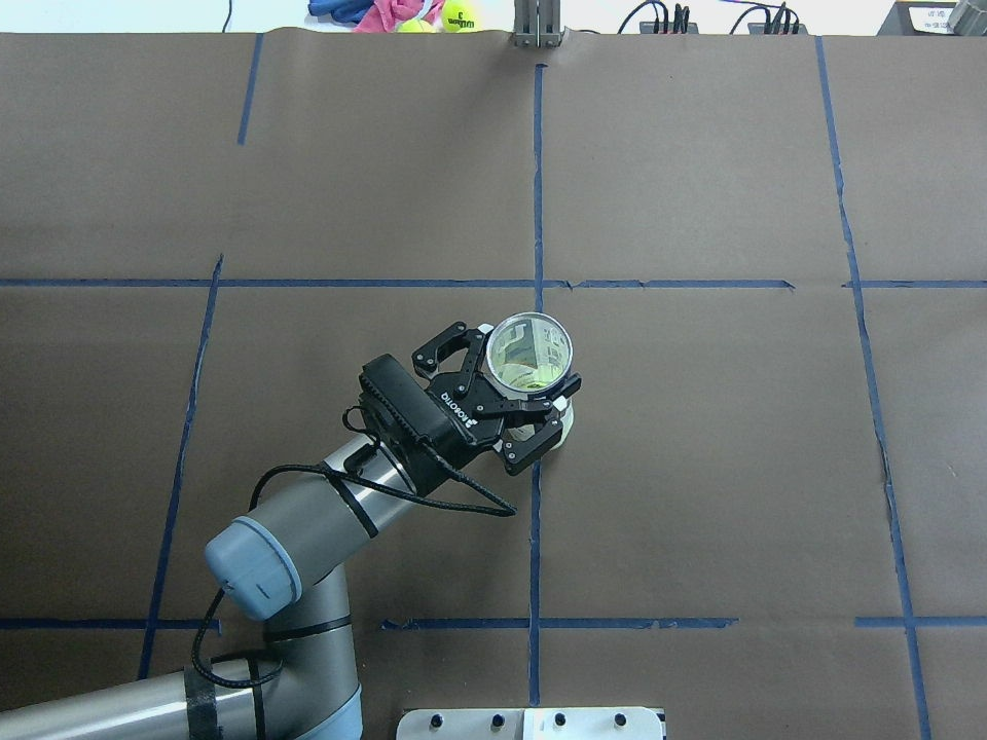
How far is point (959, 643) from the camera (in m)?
0.76
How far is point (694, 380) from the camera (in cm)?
85.6
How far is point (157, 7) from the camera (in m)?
1.20
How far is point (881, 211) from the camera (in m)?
0.94
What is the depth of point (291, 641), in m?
0.61
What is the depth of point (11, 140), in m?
0.97
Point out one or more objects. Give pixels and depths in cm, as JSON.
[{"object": "steel cup", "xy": [969, 17], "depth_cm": 107.9}, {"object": "pink and blue cloth pile", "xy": [366, 15], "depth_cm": 116.5}]
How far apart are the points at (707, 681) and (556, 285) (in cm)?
48.2
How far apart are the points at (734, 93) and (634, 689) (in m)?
0.78
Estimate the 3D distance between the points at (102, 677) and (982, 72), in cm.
133.2
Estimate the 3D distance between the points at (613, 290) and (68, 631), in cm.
70.1
